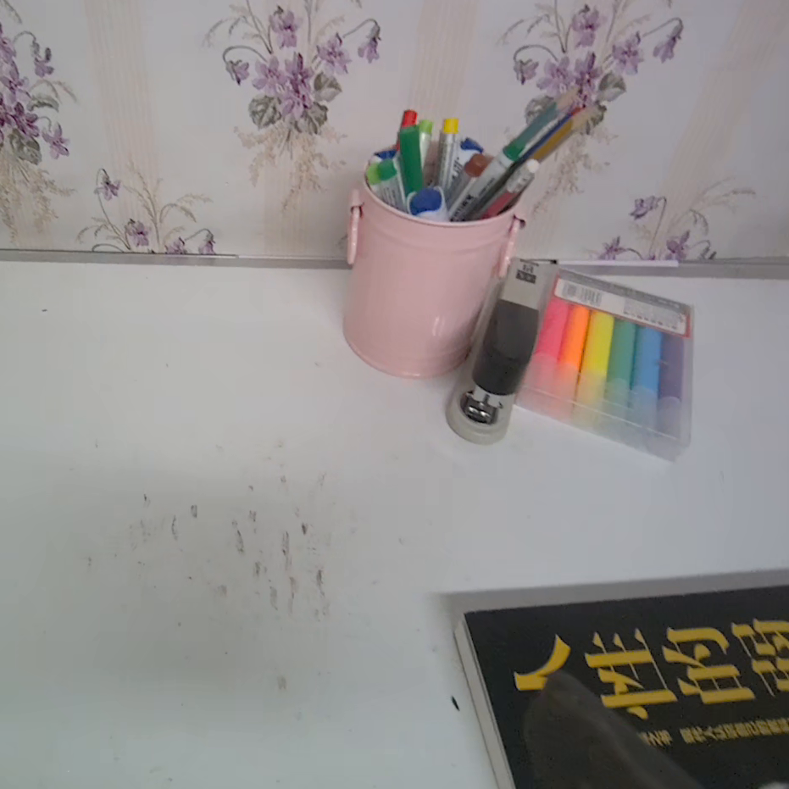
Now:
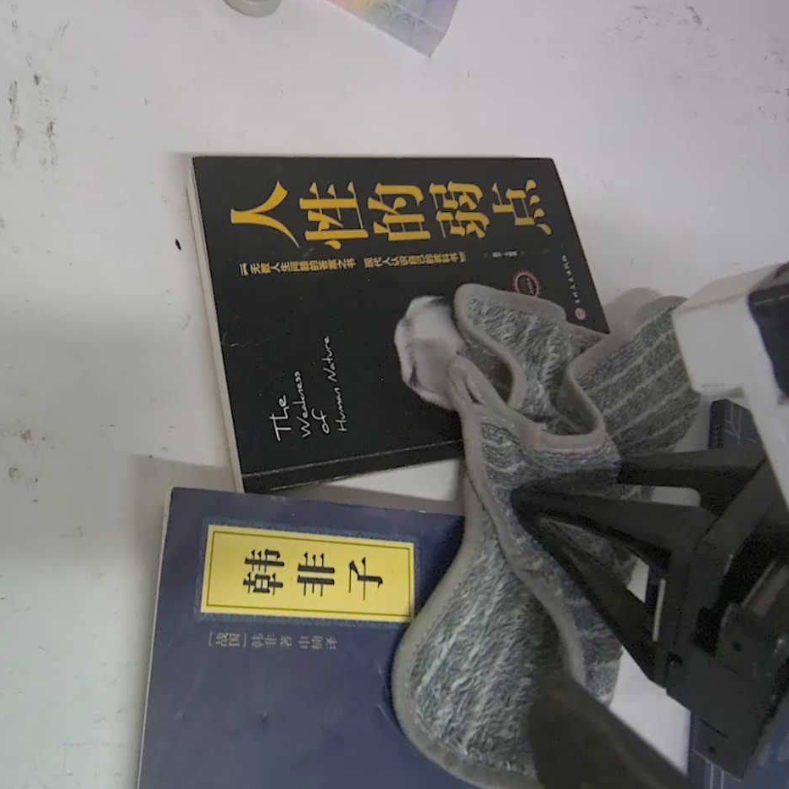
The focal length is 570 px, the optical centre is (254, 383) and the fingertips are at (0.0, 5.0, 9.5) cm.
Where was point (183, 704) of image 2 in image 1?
out of view
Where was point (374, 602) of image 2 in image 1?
out of view
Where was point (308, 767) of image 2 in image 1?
out of view
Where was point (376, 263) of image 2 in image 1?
[697, 736]
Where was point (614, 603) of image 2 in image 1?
out of view
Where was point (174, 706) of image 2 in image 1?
out of view
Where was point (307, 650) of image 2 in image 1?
out of view
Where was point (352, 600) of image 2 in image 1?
out of view
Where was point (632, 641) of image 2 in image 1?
out of view
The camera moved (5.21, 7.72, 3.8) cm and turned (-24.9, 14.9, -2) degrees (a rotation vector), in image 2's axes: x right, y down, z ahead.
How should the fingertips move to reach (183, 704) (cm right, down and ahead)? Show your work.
In image 1: out of view, so can't triangulate
Depth ≈ 20.9 cm
Right of the camera ≈ -2.6 cm
Down from the camera ≈ 11.1 cm
Offset = (right, down, depth) - fingertips = (-2.6, 11.1, 20.9) - (0.0, 5.0, 9.5) = (-2.6, 6.1, 11.4) cm
Is that point where the fingertips would close? no
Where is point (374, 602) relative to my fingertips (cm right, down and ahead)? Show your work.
In image 1: out of view, so can't triangulate
Depth ≈ 23.6 cm
Right of the camera ≈ 5.0 cm
Down from the camera ≈ 8.5 cm
Offset = (right, down, depth) - fingertips = (5.0, 8.5, 23.6) - (0.0, 5.0, 9.5) = (5.0, 3.5, 14.1) cm
Is that point where the fingertips would close? no
